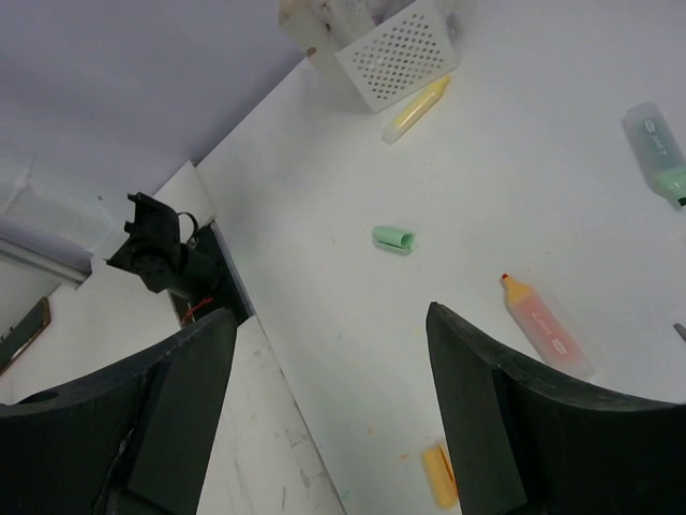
Quick one: is the orange-pink marker located at (x=539, y=324) leftward of the tool tip? (yes/no)
no

how far forward must the claw go to be level with the yellow eraser
Measure in mm.
9 mm

how far forward must the claw go to be level with the orange-pink marker located at (x=539, y=324)
Measure in mm.
90 mm

Camera view: the green marker located at (x=658, y=152) left or right of the gripper?
right

